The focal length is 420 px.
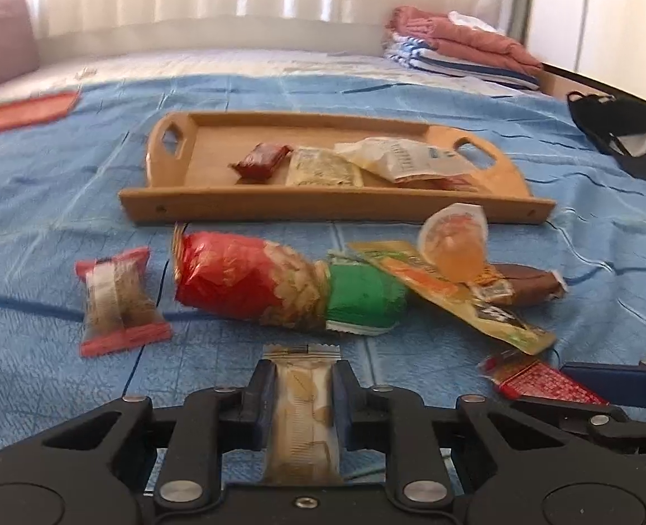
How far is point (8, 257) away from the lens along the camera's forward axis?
22.7cm

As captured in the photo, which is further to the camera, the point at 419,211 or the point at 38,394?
the point at 419,211

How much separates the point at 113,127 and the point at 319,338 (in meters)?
0.45

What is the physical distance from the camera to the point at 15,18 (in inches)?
41.39

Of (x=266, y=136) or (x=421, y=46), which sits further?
(x=421, y=46)

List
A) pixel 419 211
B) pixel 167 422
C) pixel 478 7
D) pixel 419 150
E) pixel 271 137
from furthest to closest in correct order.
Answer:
pixel 478 7 > pixel 271 137 > pixel 419 150 > pixel 419 211 > pixel 167 422

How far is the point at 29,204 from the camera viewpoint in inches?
11.45

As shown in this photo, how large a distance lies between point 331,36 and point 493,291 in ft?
5.44

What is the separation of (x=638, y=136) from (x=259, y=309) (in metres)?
0.92

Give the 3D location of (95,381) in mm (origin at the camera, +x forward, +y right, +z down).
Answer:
(156, -98, 51)

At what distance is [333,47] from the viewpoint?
1.60 metres

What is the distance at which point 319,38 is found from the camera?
1574 millimetres

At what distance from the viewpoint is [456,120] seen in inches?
26.52

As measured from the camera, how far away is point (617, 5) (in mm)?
931

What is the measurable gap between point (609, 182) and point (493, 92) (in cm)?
75.1

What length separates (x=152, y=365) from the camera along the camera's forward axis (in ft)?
0.57

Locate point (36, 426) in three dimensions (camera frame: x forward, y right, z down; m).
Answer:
(0.130, -0.116, 0.067)

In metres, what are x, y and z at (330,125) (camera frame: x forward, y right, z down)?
(0.515, 0.010, -0.175)

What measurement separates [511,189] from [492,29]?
58.99 inches

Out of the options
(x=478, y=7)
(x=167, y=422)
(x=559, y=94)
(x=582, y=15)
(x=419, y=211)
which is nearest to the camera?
(x=167, y=422)

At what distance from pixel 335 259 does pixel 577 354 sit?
6.04 inches

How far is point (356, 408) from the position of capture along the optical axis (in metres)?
0.10

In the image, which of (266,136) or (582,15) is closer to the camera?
(266,136)
